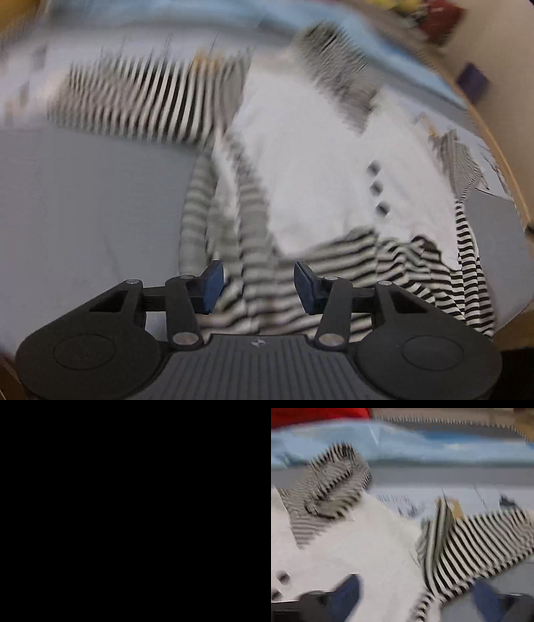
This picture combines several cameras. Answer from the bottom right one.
> So which is further, the light blue blanket at x=352, y=440 or the striped sleeve at x=489, y=537?
light blue blanket
> What's the depth of pixel x=308, y=468 in this frame in cm? Just the number.
81.1
> I want to know how far pixel x=342, y=566 is from the camera. (in cm) Just the number.
45.0
> Tell me the distance from the viewpoint to pixel x=405, y=497. (in cm) Just the number.
66.6
